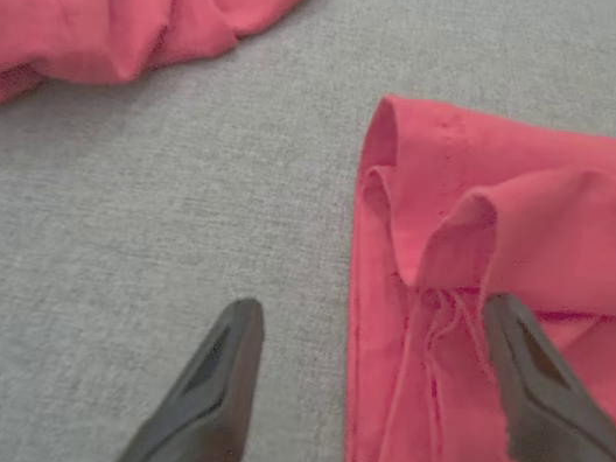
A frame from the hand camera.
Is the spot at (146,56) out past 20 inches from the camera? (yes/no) No.
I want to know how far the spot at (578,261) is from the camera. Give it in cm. 11.8 centimetres.
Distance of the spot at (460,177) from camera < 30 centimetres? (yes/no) Yes.
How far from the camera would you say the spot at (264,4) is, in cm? 21.7 centimetres.
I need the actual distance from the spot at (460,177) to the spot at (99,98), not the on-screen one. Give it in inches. 4.5 inches.
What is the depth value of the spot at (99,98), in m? 0.186 metres.
